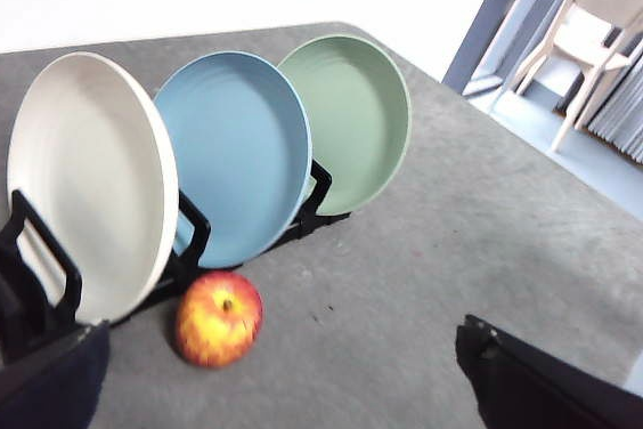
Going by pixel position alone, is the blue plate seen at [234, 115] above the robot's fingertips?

Yep.

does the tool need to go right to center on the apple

Nope

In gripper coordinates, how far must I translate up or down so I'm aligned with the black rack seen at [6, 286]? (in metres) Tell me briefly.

Shift 0.094m down.

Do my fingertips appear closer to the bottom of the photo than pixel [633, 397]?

Nope.

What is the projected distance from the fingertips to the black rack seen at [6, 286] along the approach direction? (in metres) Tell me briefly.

About 0.214m, forward only.

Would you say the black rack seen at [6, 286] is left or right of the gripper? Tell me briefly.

Should be left.

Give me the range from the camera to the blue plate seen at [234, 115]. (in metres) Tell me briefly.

Looks like 0.503m.

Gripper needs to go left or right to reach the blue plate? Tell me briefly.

From what I can see, left.

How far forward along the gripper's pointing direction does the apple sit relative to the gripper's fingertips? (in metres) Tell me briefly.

Estimated 0.254m.

